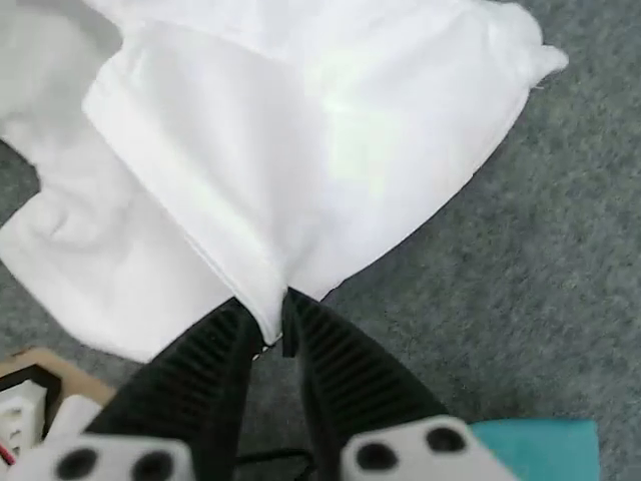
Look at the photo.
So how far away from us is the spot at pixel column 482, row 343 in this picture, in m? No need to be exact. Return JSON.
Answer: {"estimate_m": 0.26}
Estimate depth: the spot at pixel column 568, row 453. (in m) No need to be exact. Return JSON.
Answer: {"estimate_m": 0.24}
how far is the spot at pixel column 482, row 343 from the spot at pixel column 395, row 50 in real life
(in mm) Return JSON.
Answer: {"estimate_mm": 166}
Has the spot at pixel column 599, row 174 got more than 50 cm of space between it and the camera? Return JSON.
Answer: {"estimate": false}
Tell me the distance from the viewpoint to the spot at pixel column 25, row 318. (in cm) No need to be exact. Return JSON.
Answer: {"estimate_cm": 21}
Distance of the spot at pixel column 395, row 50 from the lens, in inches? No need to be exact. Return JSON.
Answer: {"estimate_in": 7}
